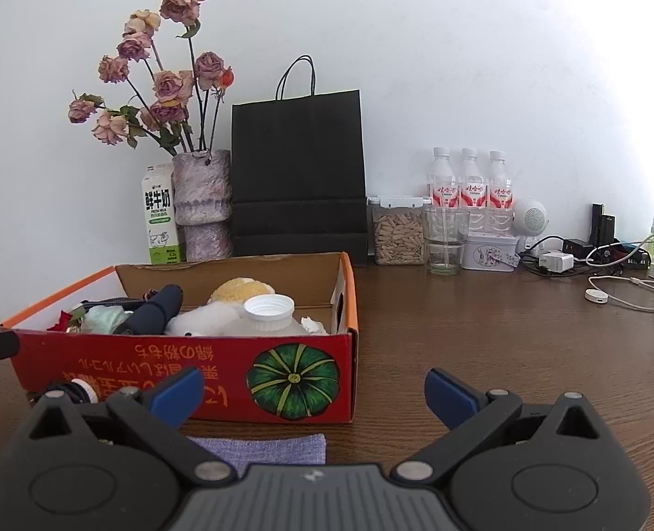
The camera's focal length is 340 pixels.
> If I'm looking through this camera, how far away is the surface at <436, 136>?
26.0 inches
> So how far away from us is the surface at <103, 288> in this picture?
15.2 inches
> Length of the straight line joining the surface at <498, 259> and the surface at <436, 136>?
11.2 inches
